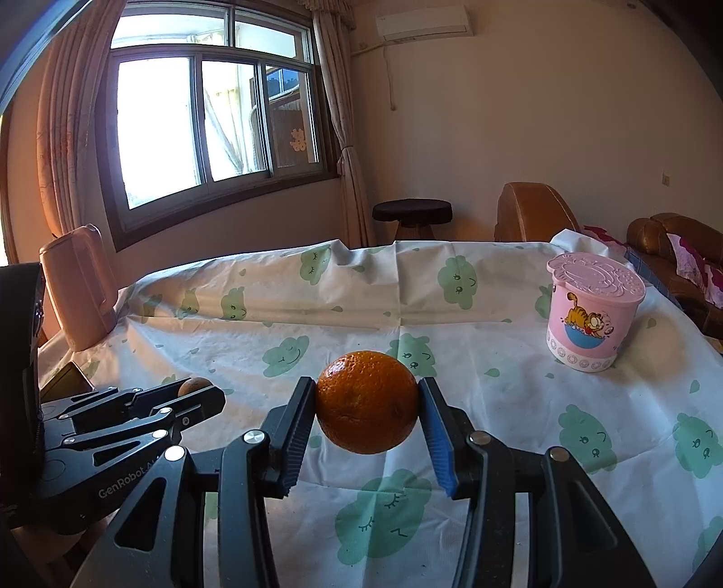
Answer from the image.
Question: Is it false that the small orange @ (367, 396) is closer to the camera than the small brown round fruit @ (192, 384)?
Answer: no

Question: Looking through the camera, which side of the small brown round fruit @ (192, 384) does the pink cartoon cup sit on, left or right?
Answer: right

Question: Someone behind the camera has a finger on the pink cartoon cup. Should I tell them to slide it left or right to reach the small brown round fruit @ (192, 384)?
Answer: left

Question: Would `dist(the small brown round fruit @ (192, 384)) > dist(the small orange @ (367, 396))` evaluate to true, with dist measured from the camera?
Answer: yes

